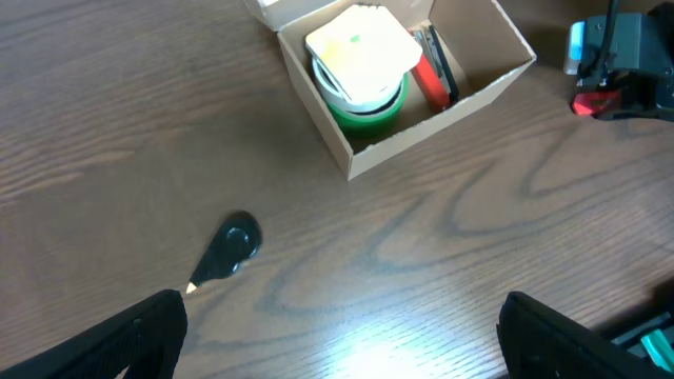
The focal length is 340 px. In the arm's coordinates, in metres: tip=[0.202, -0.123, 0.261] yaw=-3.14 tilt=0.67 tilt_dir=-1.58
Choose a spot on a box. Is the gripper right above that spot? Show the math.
Box: pixel (490, 54)
Spot straight below the gripper: (334, 276)
Offset right in the picture ≈ 0.155 m
Offset up in the picture ≈ 0.223 m
Picture right, in the arm's axes = (cos(yaw), sin(yaw)) = (cos(-3.14), sin(-3.14)) = (-1.000, -0.002)
Picture up, in the arm's axes = (-sin(yaw), cos(yaw)) = (0.002, -1.000)
Move = offset right * picture right + offset up * picture up = 0.155 * (-1.000, -0.002) + 0.223 * (0.002, -1.000) = (-0.155, -0.223) m
Target = tip + move = (0.202, -0.123) + (-0.155, -0.223) = (0.047, -0.346) m
Distance to move = sqrt((-0.155)^2 + (-0.223)^2) = 0.272 m
Lined up (within 0.02 m)? 0.272 >= 0.02, so no
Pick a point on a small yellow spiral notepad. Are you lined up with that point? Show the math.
Small yellow spiral notepad: pixel (365, 51)
Spot straight below the gripper: (334, 276)
Offset right in the picture ≈ 0.024 m
Offset up in the picture ≈ 0.199 m
Picture right, in the arm's axes = (cos(yaw), sin(yaw)) = (cos(-3.14), sin(-3.14)) = (-1.000, -0.002)
Picture up, in the arm's axes = (-sin(yaw), cos(yaw)) = (0.002, -1.000)
Move = offset right * picture right + offset up * picture up = 0.024 * (-1.000, -0.002) + 0.199 * (0.002, -1.000) = (-0.024, -0.199) m
Target = tip + move = (0.202, -0.123) + (-0.024, -0.199) = (0.178, -0.322) m
Distance to move = sqrt((-0.024)^2 + (-0.199)^2) = 0.200 m
Lined up (within 0.02 m)? 0.200 >= 0.02, so no
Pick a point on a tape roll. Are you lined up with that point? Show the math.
Tape roll: pixel (333, 98)
Spot straight below the gripper: (334, 276)
Offset right in the picture ≈ -0.004 m
Offset up in the picture ≈ 0.161 m
Picture right, in the arm's axes = (cos(yaw), sin(yaw)) = (cos(-3.14), sin(-3.14)) = (-1.000, -0.002)
Picture up, in the arm's axes = (-sin(yaw), cos(yaw)) = (0.002, -1.000)
Move = offset right * picture right + offset up * picture up = -0.004 * (-1.000, -0.002) + 0.161 * (0.002, -1.000) = (0.004, -0.161) m
Target = tip + move = (0.202, -0.123) + (0.004, -0.161) = (0.206, -0.284) m
Distance to move = sqrt(0.004^2 + (-0.161)^2) = 0.161 m
Lined up (within 0.02 m)? 0.161 >= 0.02, so no
